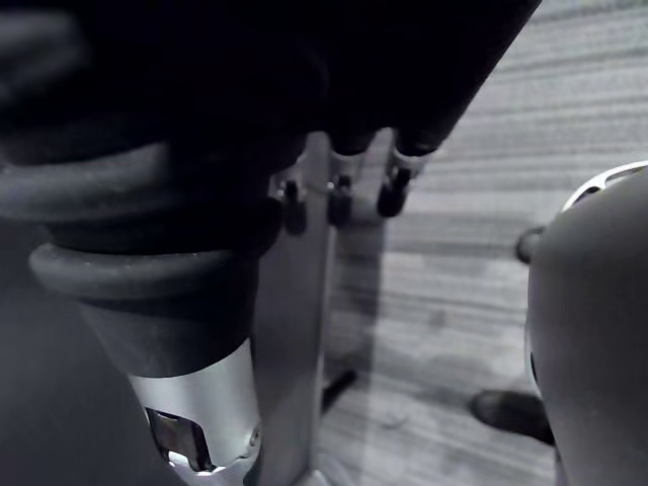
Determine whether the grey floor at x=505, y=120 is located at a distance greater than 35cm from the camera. yes
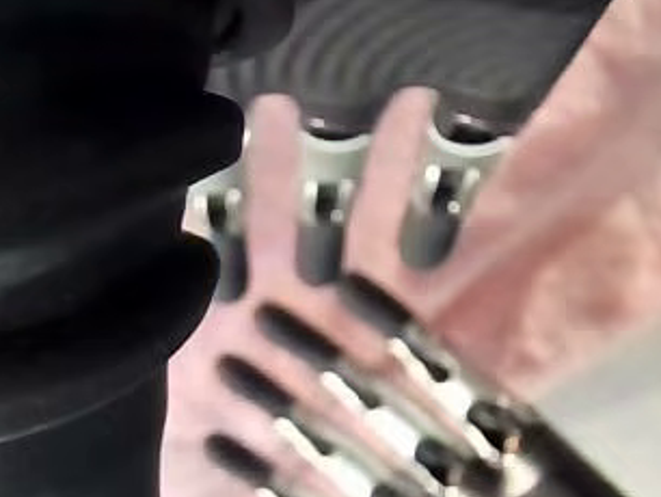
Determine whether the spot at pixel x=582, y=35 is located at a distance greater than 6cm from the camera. yes
